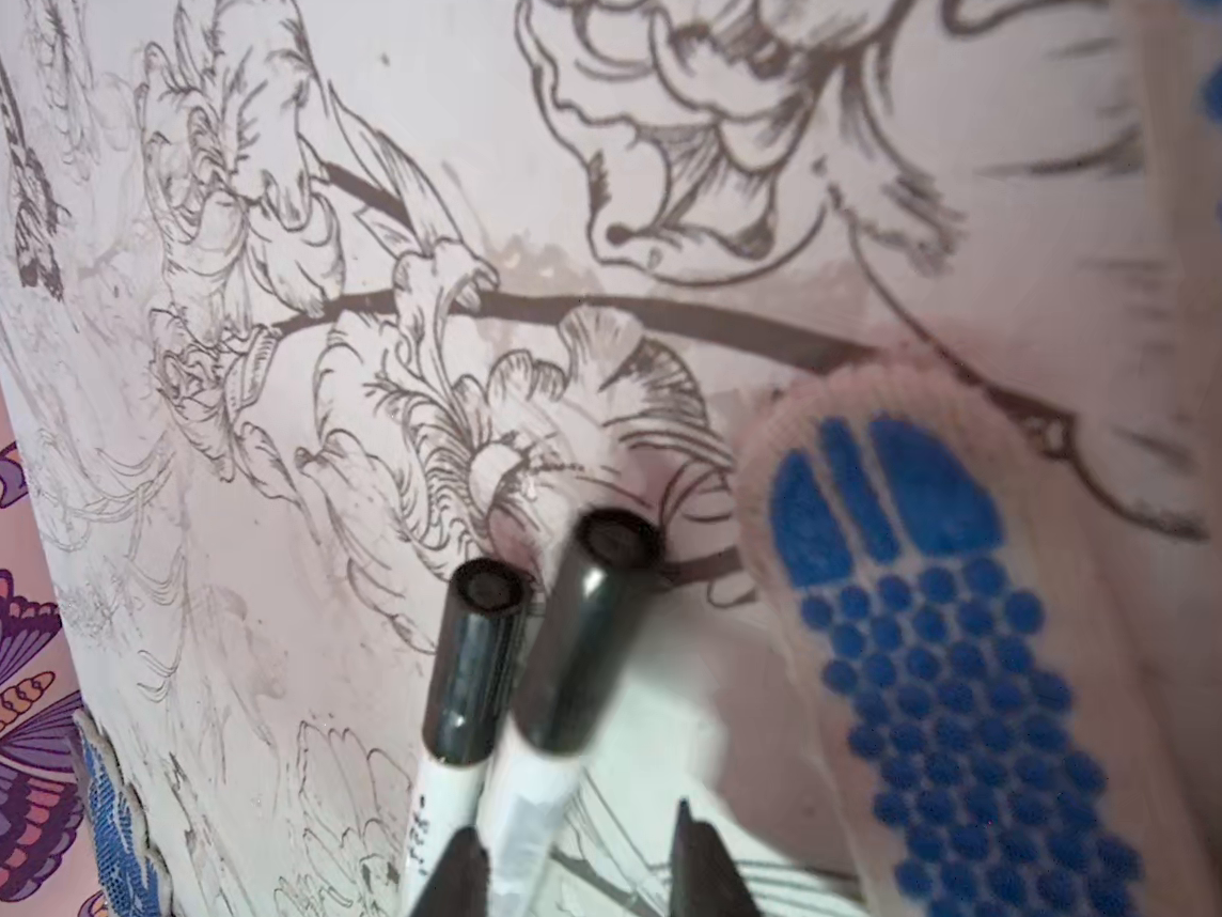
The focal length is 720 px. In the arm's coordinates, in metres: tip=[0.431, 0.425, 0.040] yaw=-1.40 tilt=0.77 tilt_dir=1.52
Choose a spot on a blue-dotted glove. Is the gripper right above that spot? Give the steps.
Blue-dotted glove: pixel (958, 664)
Spot straight below the gripper: (661, 783)
Error right in the picture: about 0.037 m
Error up in the picture: about 0.038 m
Picture right, in the arm's axes = (cos(yaw), sin(yaw)) = (cos(-1.40), sin(-1.40)) = (0.170, -0.985)
Picture up, in the arm's axes = (-sin(yaw), cos(yaw)) = (0.985, 0.170)
Move = error right * picture right + error up * picture up = 0.037 * (0.170, -0.985) + 0.038 * (0.985, 0.170) = (0.044, -0.030) m
Goal = tip + move = (0.431, 0.425) + (0.044, -0.030) = (0.475, 0.395) m
Distance to move = sqrt(0.044^2 + (-0.030)^2) = 0.053 m
Lined up (within 0.02 m)? 0.053 >= 0.02, so no
